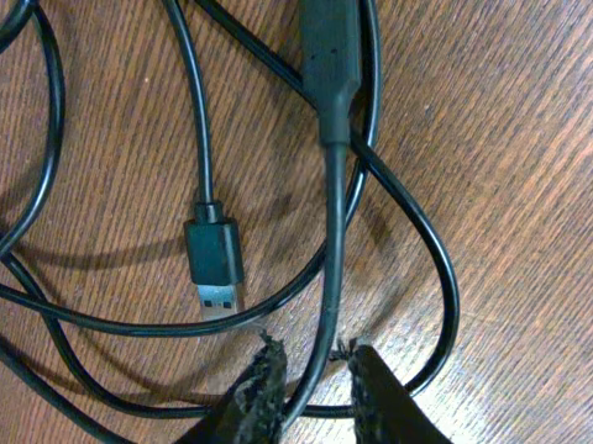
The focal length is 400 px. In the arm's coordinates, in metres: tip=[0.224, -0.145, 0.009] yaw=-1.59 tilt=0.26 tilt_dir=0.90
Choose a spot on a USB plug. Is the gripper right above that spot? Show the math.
USB plug: pixel (214, 258)
Going straight down, the gripper lands at: (336, 324)
Error right in the image ~ -0.031 m
Error up in the image ~ 0.020 m
Image right, in the arm's axes = (cos(yaw), sin(yaw)) = (cos(-1.59), sin(-1.59)) = (-0.019, -1.000)
Image up, in the arm's axes = (-sin(yaw), cos(yaw)) = (1.000, -0.019)
Move = error right * image right + error up * image up = -0.031 * (-0.019, -1.000) + 0.020 * (1.000, -0.019) = (0.021, 0.031) m
Goal = tip + move = (0.224, -0.145) + (0.021, 0.031) = (0.245, -0.114) m
Distance to move = sqrt(0.021**2 + 0.031**2) = 0.037 m
Lined up (within 0.02 m)? 0.037 >= 0.02, so no
